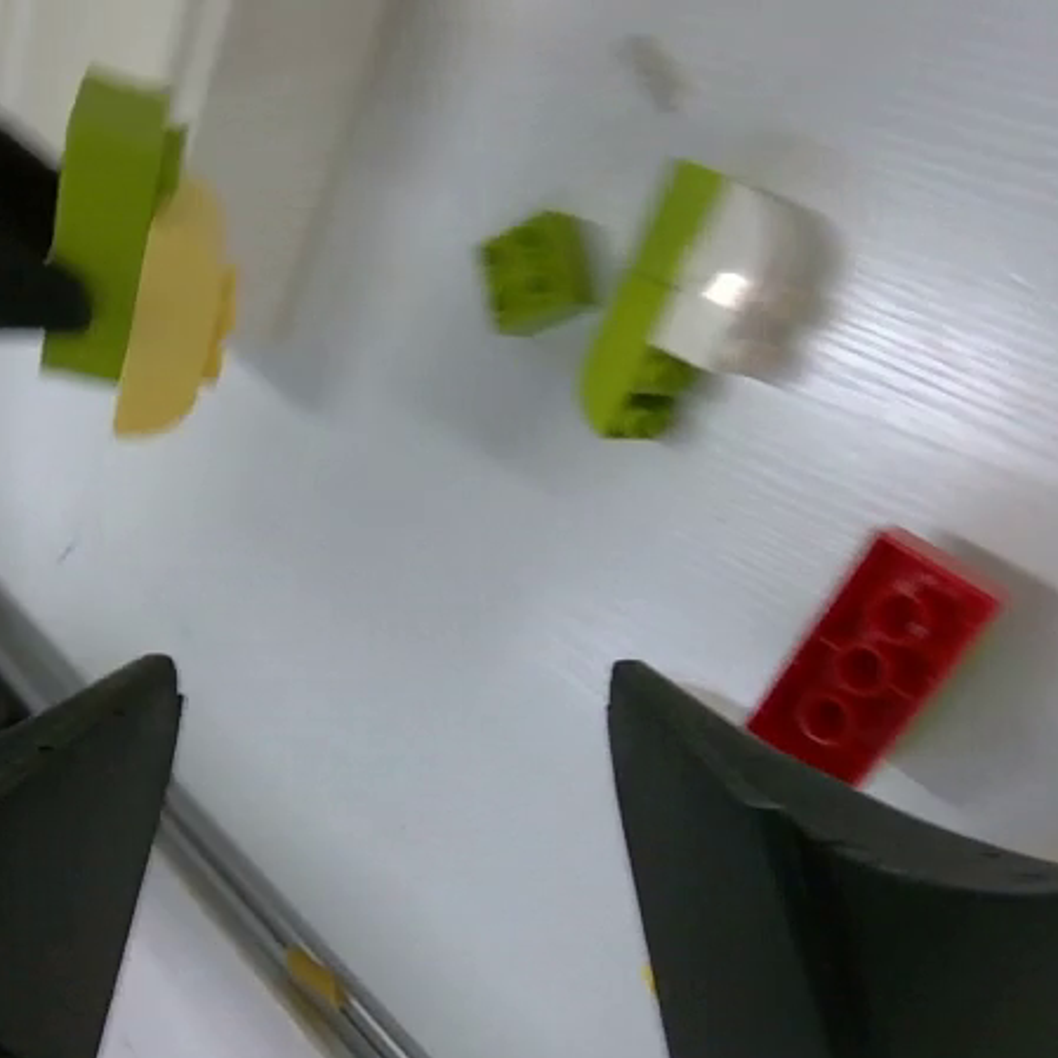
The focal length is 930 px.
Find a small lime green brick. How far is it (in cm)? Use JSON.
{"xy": [538, 281], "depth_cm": 30.3}
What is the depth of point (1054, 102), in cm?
22.2
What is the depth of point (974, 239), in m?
0.24
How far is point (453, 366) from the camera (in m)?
0.35
